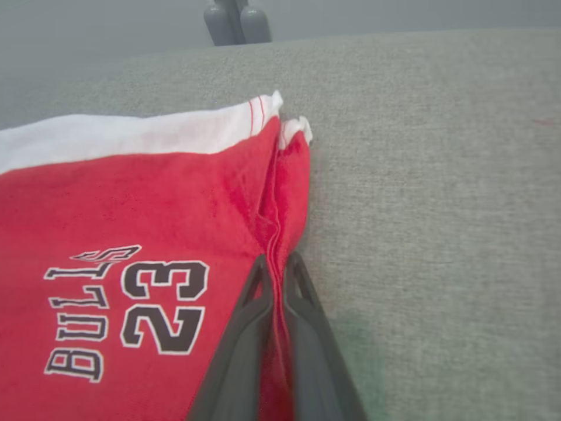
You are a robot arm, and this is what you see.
### What depth does the camera see pixel [290, 71] at (mm)? Leave out the unit.
180

### Which is closest to the camera between pixel [557, 52] and pixel [373, 318]?
pixel [373, 318]

### Based on this photo, what's the distance between pixel [557, 52] and pixel [373, 318] (mm)? Leave out the unit.
175

### please estimate depth for pixel [365, 388]
Measure in mm. Leave out the unit.
87

### depth from camera for pixel [496, 392]
Measure in mm. Leave out the unit.
82

### depth from camera for pixel [378, 329]
Measure in mm. Leave out the unit.
96

